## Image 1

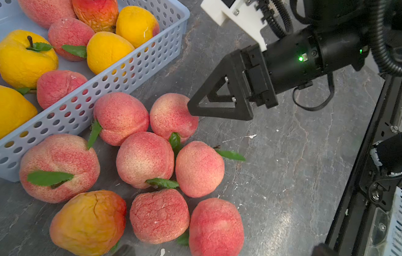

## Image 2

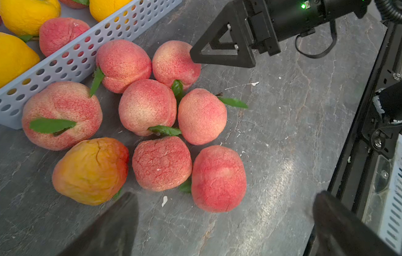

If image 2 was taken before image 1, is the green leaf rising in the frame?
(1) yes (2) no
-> 2
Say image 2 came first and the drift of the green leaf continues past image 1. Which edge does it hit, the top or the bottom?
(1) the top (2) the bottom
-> 2
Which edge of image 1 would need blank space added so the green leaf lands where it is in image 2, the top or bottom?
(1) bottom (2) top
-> 1
